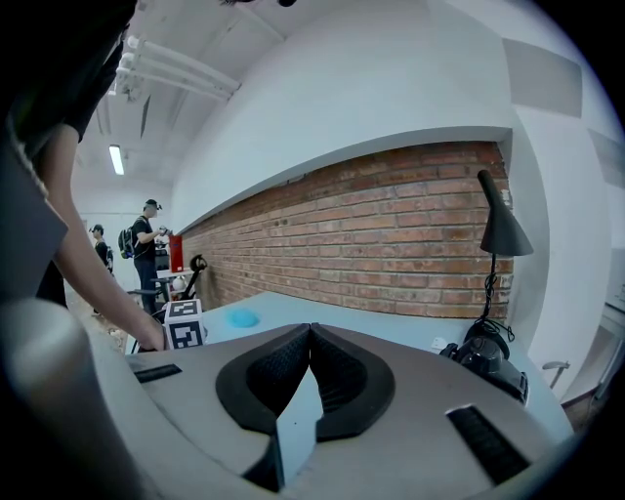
In this image, which is closer: the spot at pixel (423, 248) or the spot at pixel (381, 298)? Answer in a sentence. The spot at pixel (423, 248) and the spot at pixel (381, 298) differ in depth, and the closer of them is the spot at pixel (423, 248).
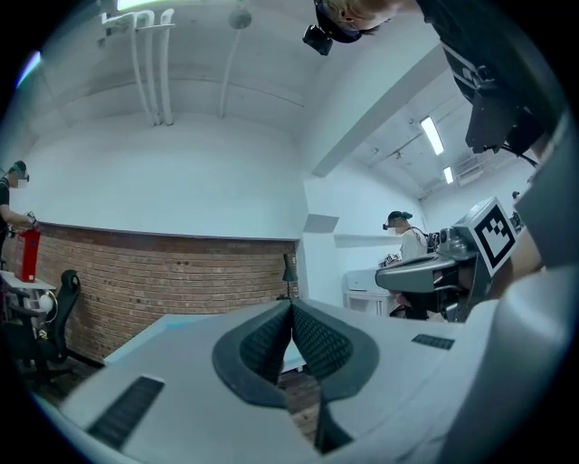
In this image, which is closer: the spot at pixel (293, 172) or the spot at pixel (202, 251)? Answer in a sentence. The spot at pixel (293, 172) and the spot at pixel (202, 251) differ in depth, and the closer of them is the spot at pixel (202, 251).
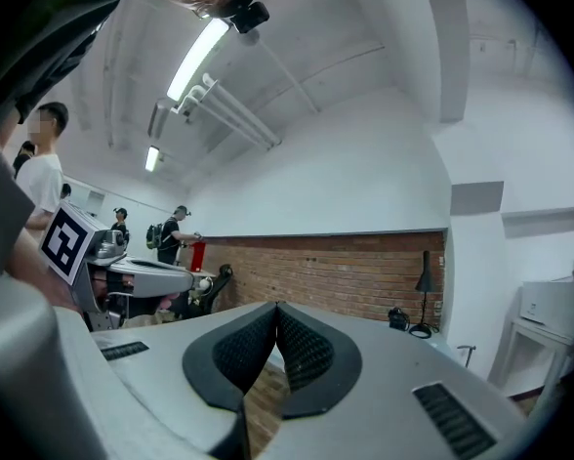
In this image, which is closer: the spot at pixel (389, 159) or the spot at pixel (266, 222)? Answer in a sentence. The spot at pixel (389, 159) and the spot at pixel (266, 222) differ in depth, and the closer of them is the spot at pixel (389, 159).
